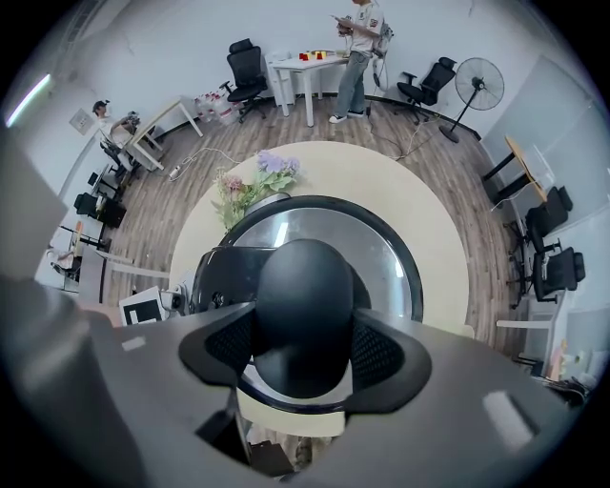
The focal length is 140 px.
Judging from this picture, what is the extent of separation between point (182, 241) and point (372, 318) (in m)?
0.597

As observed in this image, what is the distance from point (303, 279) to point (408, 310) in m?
0.138

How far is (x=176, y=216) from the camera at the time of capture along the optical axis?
56.90 inches

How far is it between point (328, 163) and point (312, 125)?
1.706 meters

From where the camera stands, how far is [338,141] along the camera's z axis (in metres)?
1.500

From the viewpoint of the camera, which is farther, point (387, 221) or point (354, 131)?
point (354, 131)

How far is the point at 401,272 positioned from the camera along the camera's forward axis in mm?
139

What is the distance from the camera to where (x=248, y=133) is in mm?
1753

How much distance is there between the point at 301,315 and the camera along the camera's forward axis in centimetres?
8.6

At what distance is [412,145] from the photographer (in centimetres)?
141.3

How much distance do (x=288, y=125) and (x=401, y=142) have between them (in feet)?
5.078

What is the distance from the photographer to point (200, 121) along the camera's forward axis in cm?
219.4

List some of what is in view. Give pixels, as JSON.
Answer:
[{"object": "person", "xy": [359, 39]}, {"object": "lid", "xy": [387, 253]}]

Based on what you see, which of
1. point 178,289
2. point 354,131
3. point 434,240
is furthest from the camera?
point 354,131

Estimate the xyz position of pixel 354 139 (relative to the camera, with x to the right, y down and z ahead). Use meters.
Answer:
(0.612, -1.214, 1.491)

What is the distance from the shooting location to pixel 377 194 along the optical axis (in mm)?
415

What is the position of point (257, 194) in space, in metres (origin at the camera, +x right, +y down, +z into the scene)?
(-0.136, -0.132, 0.405)
